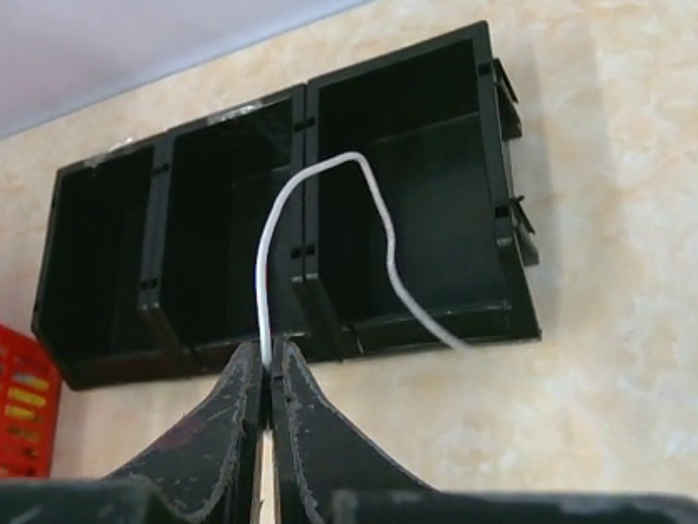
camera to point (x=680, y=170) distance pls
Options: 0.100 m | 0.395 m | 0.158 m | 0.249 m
0.395 m
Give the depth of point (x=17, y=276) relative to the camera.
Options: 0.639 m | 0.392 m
0.639 m
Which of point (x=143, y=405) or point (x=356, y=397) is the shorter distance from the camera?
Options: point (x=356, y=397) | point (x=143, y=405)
point (x=356, y=397)
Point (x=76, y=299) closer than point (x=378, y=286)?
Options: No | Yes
No
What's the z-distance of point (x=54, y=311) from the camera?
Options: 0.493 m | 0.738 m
0.493 m
